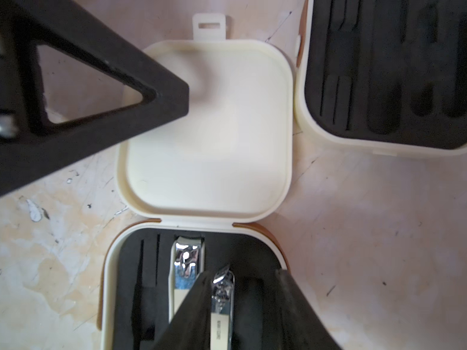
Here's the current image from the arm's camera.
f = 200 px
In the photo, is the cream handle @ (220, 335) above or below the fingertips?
Below
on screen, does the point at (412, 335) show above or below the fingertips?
Below
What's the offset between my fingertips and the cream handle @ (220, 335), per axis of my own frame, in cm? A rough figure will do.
Left 1cm / down 4cm / forward 0cm
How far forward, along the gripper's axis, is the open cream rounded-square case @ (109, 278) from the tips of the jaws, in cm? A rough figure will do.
Approximately 2cm
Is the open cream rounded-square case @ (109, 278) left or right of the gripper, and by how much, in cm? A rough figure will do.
Left 8cm
